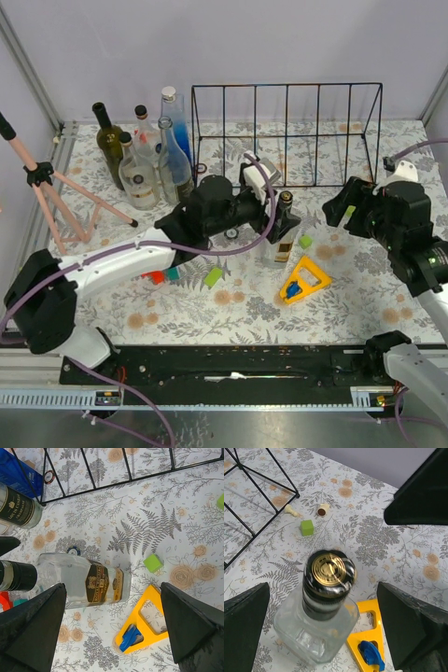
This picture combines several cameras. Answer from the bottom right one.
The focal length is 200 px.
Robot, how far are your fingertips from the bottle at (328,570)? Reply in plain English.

The fingertips are 1.8 inches from the bottle at (328,570).

